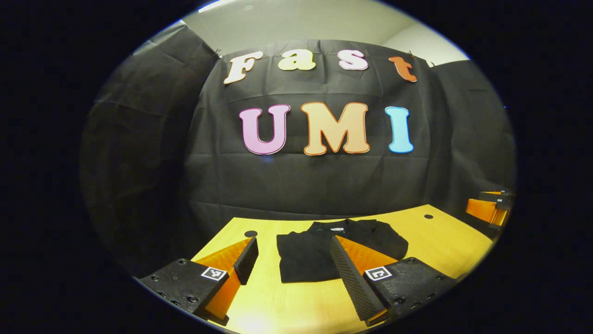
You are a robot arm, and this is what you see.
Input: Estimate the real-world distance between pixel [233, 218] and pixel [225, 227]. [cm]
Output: 8.8 cm
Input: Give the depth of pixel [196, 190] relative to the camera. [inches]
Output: 30.2 in
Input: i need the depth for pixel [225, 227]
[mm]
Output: 522 mm
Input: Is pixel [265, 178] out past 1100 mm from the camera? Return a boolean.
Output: false
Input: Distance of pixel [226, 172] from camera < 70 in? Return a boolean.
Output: true
